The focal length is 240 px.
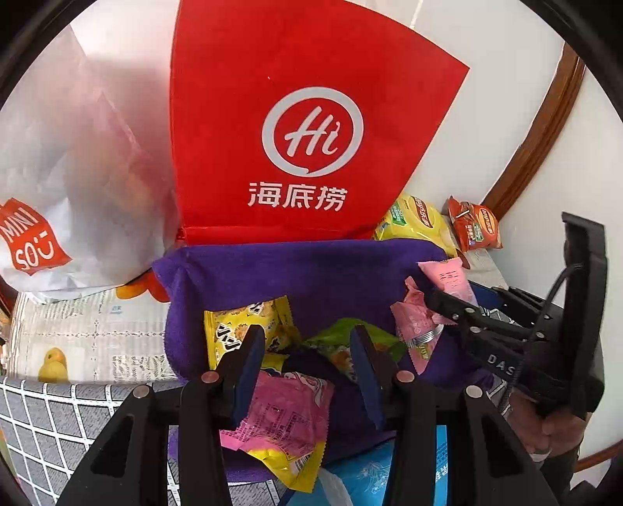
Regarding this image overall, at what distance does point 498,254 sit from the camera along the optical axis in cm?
52.1

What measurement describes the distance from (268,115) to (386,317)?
0.782 ft

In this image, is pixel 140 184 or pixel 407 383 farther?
pixel 140 184

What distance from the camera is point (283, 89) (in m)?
0.132

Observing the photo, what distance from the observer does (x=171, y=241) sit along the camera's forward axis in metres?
0.234

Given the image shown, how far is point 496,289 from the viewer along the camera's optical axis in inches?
6.75

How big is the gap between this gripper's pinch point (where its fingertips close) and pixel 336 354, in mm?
74

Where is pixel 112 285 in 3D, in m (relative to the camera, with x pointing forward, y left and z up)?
(0.195, 0.210, -0.017)

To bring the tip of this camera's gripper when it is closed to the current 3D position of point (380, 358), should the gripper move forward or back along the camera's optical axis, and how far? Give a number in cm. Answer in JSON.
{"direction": "back", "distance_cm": 4.6}

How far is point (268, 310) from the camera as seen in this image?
0.169 m

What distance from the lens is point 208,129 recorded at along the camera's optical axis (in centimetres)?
14.2

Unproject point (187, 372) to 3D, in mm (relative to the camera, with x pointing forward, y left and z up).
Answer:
(148, 88, -75)

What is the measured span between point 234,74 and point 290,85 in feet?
0.131

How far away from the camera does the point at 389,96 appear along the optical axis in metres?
0.146

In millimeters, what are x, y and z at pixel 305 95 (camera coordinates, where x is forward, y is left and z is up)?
(139, 1, 126)

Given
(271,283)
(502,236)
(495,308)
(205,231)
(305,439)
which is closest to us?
(305,439)

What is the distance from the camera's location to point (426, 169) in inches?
14.71

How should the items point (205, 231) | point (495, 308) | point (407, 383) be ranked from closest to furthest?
point (407, 383)
point (495, 308)
point (205, 231)

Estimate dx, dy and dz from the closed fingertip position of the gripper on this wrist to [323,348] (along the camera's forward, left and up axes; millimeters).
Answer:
(63, -14, -31)

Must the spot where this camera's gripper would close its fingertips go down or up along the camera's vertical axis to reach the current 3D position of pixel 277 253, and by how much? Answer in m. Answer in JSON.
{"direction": "up", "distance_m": 0.052}

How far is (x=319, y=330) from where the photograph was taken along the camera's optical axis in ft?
0.773

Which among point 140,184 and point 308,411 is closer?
point 308,411

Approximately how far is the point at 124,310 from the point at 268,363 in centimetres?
16.5

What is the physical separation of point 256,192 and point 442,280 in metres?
0.180

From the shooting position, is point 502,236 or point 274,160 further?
point 502,236

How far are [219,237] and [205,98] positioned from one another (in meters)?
0.141

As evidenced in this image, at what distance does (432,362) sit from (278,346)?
0.183 m
